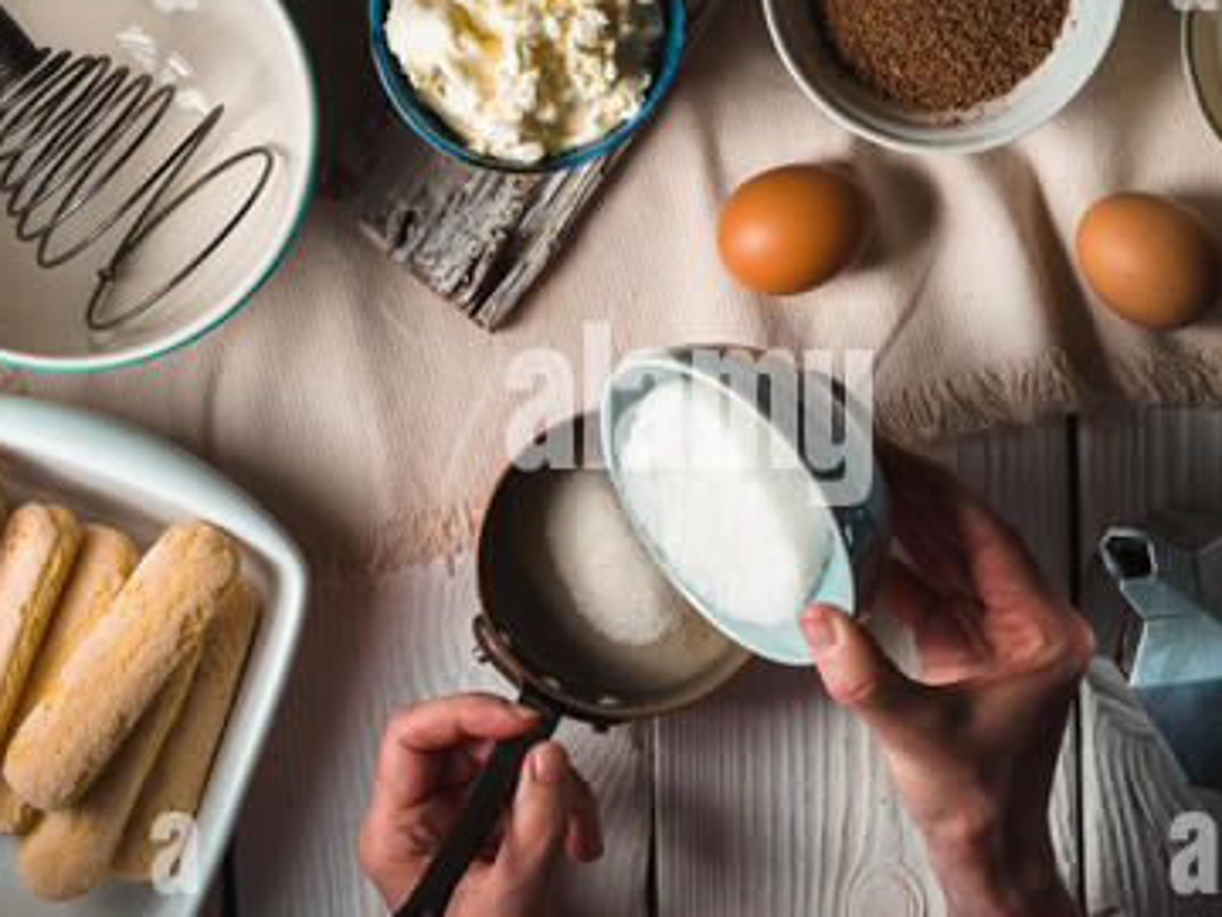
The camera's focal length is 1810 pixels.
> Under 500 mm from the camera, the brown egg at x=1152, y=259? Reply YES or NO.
NO
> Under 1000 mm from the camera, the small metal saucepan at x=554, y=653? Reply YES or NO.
YES
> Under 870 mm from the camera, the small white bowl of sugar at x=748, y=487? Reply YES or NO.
YES
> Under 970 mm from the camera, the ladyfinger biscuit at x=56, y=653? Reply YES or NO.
YES
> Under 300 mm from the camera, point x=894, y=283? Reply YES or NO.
NO
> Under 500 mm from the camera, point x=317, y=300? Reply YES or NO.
NO
